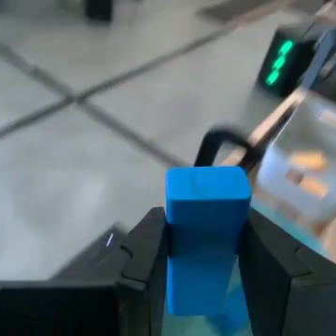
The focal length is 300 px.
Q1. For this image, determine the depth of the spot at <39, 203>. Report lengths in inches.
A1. 54.5 in

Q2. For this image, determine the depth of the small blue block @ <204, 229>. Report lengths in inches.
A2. 3.6 in

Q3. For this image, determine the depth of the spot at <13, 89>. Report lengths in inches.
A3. 76.8 in

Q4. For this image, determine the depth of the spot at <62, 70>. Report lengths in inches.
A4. 86.0 in

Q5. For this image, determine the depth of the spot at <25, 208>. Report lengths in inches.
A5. 53.4 in

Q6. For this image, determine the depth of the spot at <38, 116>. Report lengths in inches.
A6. 71.3 in

